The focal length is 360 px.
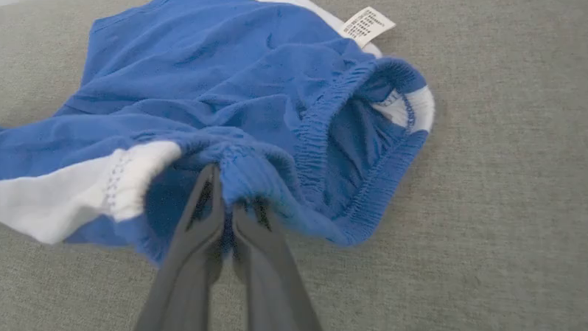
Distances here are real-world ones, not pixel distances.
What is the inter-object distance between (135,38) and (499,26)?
0.273m

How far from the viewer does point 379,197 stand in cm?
18.2

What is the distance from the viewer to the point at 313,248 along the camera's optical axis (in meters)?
0.181

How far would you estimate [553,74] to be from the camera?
21.0 cm

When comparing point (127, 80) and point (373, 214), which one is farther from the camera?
point (127, 80)

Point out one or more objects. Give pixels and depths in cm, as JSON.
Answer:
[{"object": "gathered waistband", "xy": [320, 137], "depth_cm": 17.2}]

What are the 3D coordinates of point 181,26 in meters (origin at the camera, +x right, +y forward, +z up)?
(-0.096, 0.297, 0.121)

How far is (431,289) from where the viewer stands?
166mm

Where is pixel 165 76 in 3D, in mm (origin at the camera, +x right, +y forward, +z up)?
(-93, 250, 66)

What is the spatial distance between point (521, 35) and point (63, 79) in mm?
356

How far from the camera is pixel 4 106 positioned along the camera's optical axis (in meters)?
0.306

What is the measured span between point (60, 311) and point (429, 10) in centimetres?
30.1

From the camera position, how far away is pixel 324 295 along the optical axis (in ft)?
0.560

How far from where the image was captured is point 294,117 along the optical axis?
19.0 centimetres

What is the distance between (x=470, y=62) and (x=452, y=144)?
6.0 cm

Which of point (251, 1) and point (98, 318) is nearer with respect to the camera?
point (98, 318)

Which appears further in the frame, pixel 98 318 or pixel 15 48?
pixel 15 48

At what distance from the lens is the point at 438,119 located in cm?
20.7
